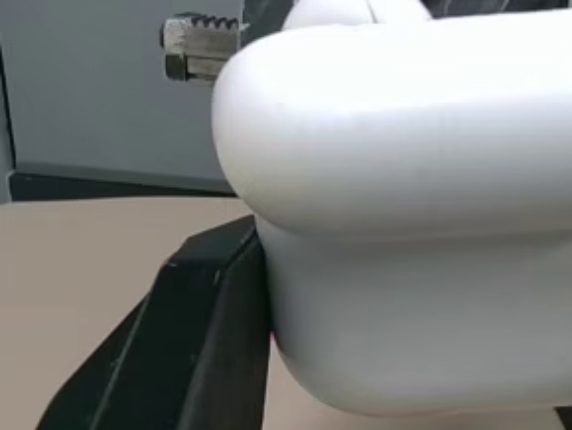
Given 4 cm, is the surface at (316, 231) nearer the camera than that?
Answer:
Nope
camera to the surface at (383, 38) distance pls
Answer:
I'd estimate 7.5 cm.
What's the camera's distance to the surface at (434, 283)?
Answer:
Looks like 8.6 cm.
